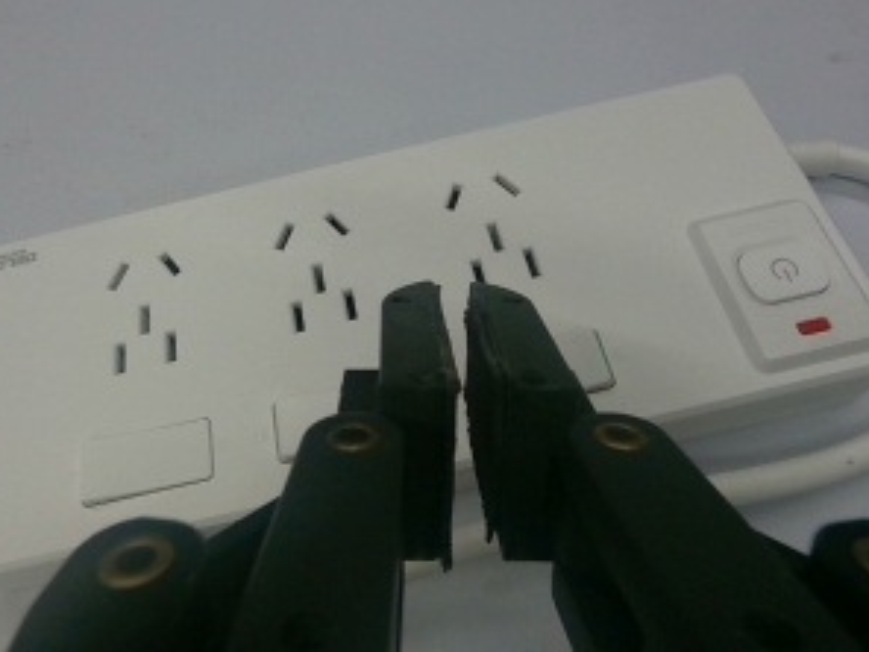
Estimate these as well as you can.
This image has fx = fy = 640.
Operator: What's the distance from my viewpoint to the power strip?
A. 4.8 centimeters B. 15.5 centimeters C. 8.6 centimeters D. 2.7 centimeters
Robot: B
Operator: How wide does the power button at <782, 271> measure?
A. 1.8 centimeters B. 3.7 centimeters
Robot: A
